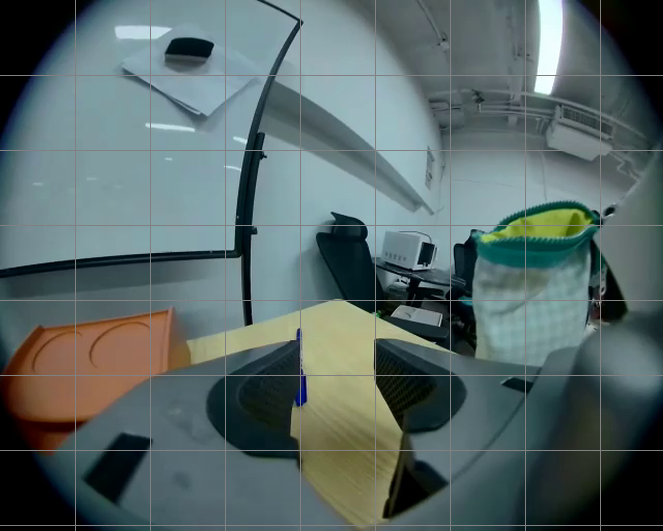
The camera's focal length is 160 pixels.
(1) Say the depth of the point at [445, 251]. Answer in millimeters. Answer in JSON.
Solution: {"result_mm": 2216}
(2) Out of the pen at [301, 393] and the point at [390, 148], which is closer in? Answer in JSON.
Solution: {"result": "pen at [301, 393]"}
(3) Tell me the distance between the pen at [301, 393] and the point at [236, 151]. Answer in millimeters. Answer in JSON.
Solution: {"result_mm": 478}
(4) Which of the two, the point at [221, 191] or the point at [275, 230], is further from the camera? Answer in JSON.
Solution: {"result": "point at [275, 230]"}
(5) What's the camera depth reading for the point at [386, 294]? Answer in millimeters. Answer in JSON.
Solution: {"result_mm": 1684}
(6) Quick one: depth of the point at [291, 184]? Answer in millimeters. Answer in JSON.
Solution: {"result_mm": 706}
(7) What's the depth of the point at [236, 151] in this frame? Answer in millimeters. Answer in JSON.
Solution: {"result_mm": 287}
